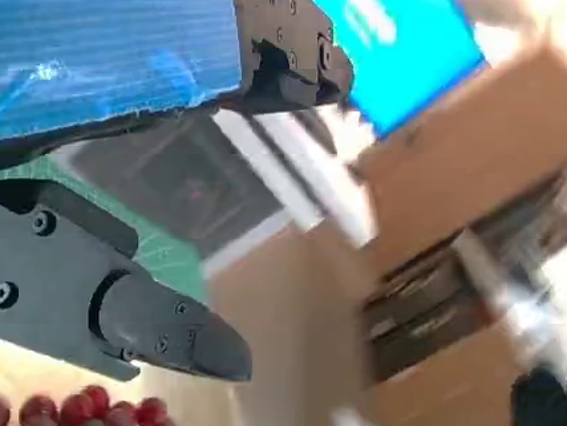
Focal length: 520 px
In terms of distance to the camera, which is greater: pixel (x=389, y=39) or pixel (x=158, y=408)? Pixel (x=389, y=39)
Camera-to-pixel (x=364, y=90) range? 4.5 ft
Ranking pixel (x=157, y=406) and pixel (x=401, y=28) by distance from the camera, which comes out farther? Pixel (x=401, y=28)
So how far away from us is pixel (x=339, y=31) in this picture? 4.2 ft
